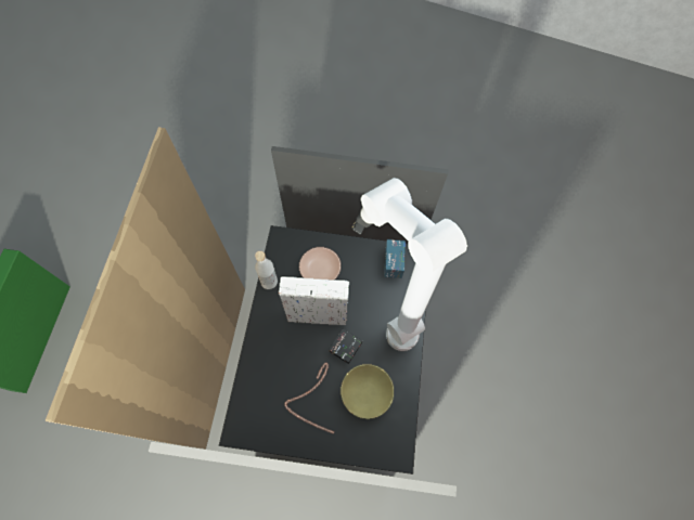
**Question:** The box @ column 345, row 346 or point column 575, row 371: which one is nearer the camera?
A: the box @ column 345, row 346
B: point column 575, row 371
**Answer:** A

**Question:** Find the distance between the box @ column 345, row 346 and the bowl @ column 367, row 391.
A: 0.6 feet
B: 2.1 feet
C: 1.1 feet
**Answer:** A

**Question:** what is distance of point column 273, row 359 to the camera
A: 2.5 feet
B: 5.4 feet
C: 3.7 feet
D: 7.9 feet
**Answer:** B

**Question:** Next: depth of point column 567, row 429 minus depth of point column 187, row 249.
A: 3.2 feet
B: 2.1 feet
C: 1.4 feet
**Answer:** B

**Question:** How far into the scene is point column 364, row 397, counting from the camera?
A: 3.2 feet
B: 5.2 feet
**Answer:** B

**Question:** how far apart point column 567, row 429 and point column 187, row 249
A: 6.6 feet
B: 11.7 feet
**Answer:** A

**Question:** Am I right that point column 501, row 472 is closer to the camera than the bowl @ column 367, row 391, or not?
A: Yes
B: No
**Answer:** B

